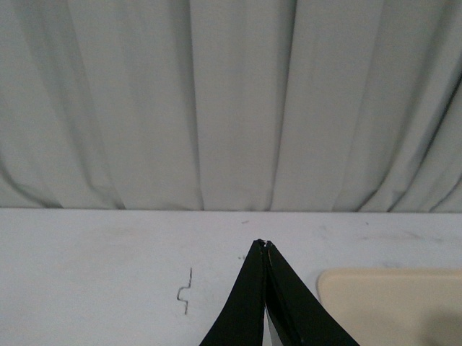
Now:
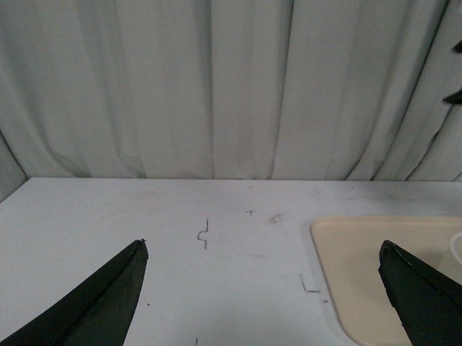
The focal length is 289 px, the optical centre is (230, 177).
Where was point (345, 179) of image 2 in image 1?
[358, 210]
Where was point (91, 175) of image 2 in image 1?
[61, 205]
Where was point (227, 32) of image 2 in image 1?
[211, 41]
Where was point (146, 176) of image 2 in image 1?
[124, 206]
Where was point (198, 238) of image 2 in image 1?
[178, 297]
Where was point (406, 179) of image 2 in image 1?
[431, 211]
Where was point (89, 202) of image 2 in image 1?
[52, 243]
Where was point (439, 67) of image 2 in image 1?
out of view
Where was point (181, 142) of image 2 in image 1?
[161, 171]
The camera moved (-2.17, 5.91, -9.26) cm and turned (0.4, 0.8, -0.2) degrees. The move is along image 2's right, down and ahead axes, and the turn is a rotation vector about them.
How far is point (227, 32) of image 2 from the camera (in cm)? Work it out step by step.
In image 1: (211, 41)
Lens distortion: small
Corrected for the turn = (211, 41) rotated by (-0.4, -0.8, 0.2) degrees = (207, 43)
Parallax in x = 207 - 227 = -20 px
Pixels from centre = 207 - 230 = -23 px
Depth = (focal length * move right - pixels from centre * move ahead) / parallax = (289 * (-2.17) - (-23) * (-9.26)) / (-20) = (-627.13 - 212.98) / (-20) = -840.11 / (-20) = 42.0 cm
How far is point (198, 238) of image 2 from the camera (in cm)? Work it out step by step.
In image 1: (178, 297)
Lens distortion: small
Corrected for the turn = (178, 297) rotated by (-0.4, -0.8, 0.2) degrees = (173, 300)
Parallax in y = 300 - 238 = 62 px
Pixels from centre = 300 - 177 = 123 px
Depth = (focal length * move down - pixels from centre * move ahead) / parallax = (289 * 5.91 - 123 * (-9.26)) / 62 = (1707.99 - (-1138.98)) / 62 = 2846.97 / 62 = 45.9 cm
